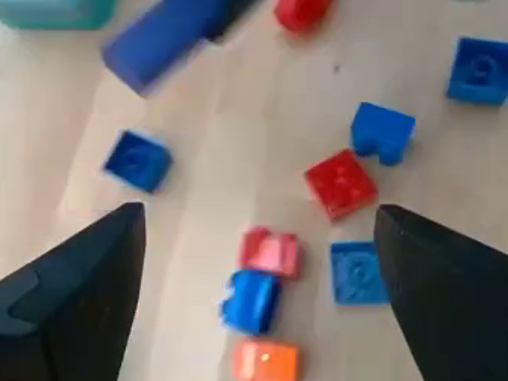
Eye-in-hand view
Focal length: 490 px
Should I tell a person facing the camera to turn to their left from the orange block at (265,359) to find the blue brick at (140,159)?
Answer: No
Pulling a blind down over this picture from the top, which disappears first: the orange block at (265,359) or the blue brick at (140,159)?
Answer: The blue brick
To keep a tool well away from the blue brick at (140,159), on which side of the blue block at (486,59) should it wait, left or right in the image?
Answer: Right
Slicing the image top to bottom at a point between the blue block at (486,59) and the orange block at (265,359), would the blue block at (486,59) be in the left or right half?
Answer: Right
